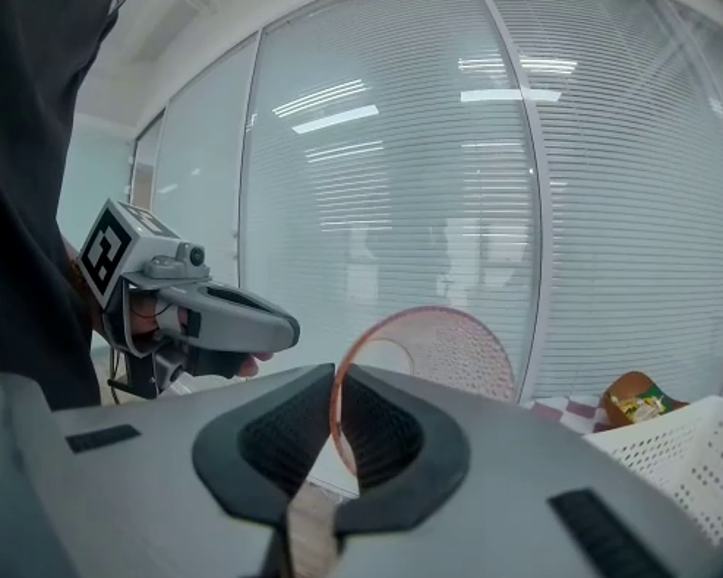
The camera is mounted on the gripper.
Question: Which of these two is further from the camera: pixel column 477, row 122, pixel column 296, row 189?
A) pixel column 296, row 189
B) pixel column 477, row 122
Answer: A

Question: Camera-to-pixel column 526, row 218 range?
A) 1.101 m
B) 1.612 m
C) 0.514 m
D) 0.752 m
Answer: C

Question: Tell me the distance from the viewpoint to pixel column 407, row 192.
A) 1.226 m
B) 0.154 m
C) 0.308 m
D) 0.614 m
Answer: D

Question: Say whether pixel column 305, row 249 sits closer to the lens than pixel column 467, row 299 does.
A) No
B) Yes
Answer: A

